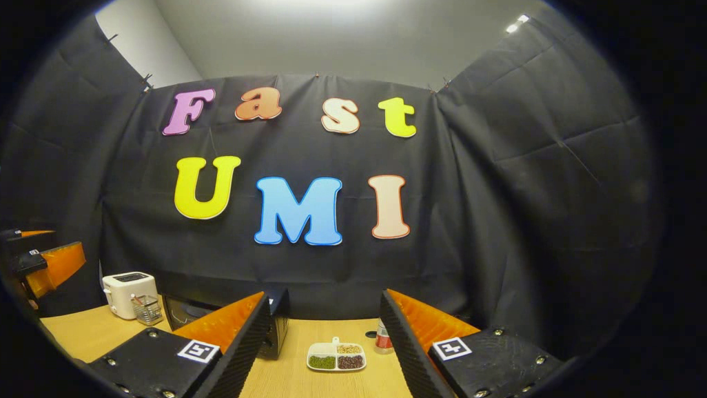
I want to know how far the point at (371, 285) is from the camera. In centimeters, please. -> About 81.2 cm from the camera.
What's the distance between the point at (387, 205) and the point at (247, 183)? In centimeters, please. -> The distance is about 58.6 cm.
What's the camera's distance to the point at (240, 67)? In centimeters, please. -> It's 196.8 cm away.
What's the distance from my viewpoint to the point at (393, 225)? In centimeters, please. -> Approximately 89.0 cm.
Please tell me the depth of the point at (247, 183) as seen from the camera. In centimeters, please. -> Its depth is about 82.7 cm.
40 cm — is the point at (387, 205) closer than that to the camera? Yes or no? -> no
